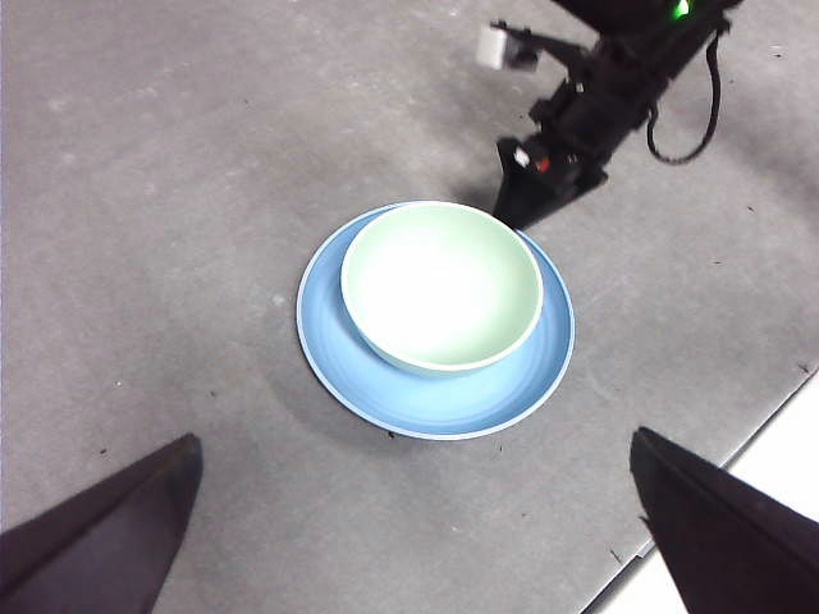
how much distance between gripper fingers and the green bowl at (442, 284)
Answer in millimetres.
320 millimetres
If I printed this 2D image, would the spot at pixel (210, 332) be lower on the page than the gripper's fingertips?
no
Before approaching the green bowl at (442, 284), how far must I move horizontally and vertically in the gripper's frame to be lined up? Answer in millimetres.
16 millimetres right, 66 millimetres down
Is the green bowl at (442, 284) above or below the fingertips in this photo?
above
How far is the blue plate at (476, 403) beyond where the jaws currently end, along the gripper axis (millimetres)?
248 millimetres
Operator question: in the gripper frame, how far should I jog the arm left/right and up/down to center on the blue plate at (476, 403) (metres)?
0.039 metres right, 0.132 metres down
